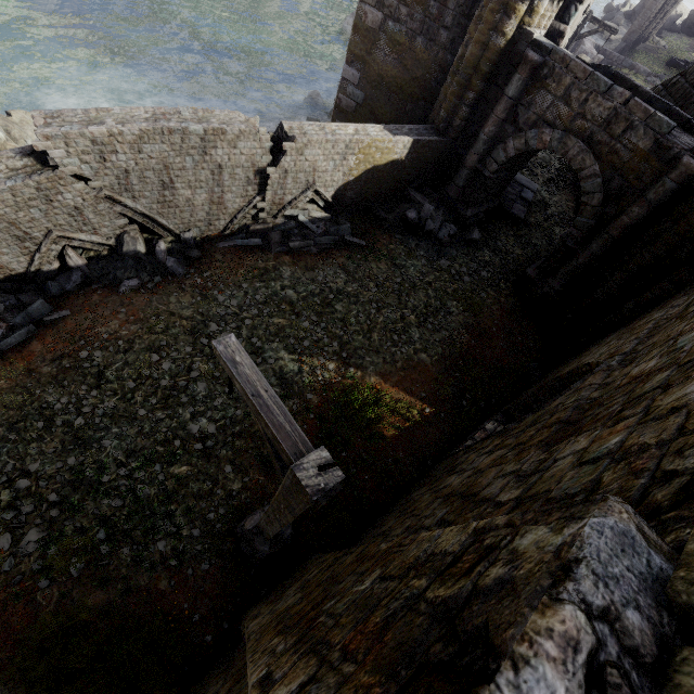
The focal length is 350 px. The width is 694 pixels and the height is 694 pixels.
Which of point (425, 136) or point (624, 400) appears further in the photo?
point (425, 136)

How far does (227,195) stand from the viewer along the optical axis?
29.4 ft

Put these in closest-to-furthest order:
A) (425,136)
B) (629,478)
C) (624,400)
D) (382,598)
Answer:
1. (382,598)
2. (629,478)
3. (624,400)
4. (425,136)

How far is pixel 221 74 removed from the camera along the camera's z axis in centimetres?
2003

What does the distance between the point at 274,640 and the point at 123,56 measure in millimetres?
26844

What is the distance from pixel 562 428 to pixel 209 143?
866 centimetres

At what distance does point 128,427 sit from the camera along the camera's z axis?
6707 millimetres

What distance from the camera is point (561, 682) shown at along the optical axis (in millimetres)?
766

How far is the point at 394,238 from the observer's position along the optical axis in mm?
11219

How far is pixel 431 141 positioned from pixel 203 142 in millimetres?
6554

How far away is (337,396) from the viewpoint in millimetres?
7805

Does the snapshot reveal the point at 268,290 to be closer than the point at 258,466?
No

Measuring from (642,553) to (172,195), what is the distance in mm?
9785

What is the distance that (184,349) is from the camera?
7.74 m

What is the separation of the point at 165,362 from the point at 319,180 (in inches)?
248

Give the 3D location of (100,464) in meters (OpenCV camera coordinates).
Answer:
(-4.45, 2.12, 6.26)

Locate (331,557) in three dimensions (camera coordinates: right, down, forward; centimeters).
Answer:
(-19, 253, 416)

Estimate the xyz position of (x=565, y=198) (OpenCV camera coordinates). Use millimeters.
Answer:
(9514, -6445, 15109)

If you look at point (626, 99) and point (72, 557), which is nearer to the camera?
point (72, 557)

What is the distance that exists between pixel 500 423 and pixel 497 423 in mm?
87

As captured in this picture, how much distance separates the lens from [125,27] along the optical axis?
19.9m

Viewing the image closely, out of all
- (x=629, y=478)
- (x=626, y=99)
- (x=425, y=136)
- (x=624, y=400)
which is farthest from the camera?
(x=425, y=136)

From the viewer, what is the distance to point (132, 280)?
8.33 m
